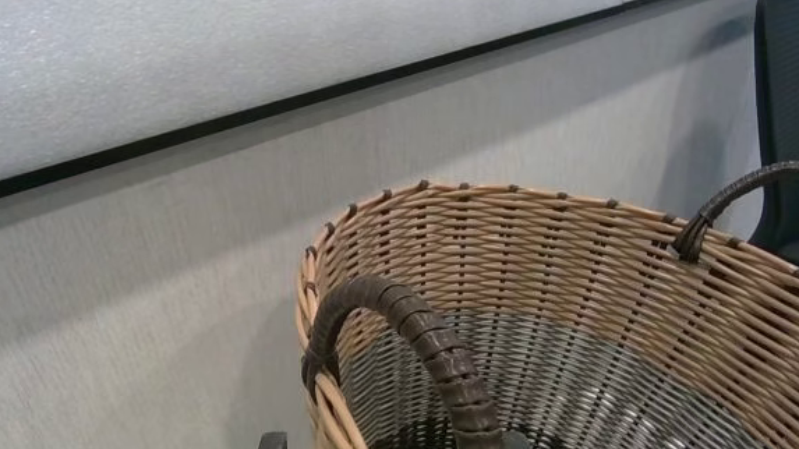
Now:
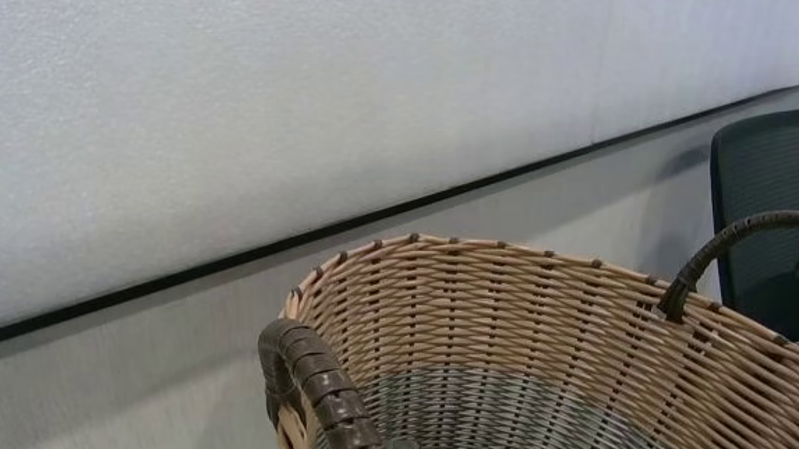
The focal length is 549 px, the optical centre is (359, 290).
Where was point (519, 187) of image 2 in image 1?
[541, 55]
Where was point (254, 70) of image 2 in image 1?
out of view
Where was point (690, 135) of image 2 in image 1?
[731, 2]
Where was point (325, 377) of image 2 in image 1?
moved
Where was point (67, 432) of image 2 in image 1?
[53, 327]
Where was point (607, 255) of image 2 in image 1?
[637, 143]
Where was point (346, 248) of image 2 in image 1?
[350, 119]
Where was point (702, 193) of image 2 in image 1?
[740, 74]
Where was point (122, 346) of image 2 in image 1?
[103, 228]
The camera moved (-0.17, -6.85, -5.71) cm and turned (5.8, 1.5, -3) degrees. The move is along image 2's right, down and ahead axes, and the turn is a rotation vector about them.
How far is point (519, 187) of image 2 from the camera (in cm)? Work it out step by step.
Same point in image 1: (541, 55)
Lens distortion: small
With the camera's turn undone = (541, 55) rotated by (-5.8, -1.5, 3) degrees = (529, 129)
Disparity in y = 129 − 187 = -58 px
Pixels from centre = 129 − 290 = -161 px
Depth = (focal length × move down − pixels from centre × move ahead) ÷ disparity = (549 × (-6.85) − (-161) × (-5.71)) ÷ (-58) = (-3760.65 − 919.31) ÷ (-58) = -4679.96 ÷ (-58) = 80.7 cm
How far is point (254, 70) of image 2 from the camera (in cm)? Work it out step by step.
Same point in image 1: out of view, so can't triangulate
Estimated depth ≈ 46.5 cm
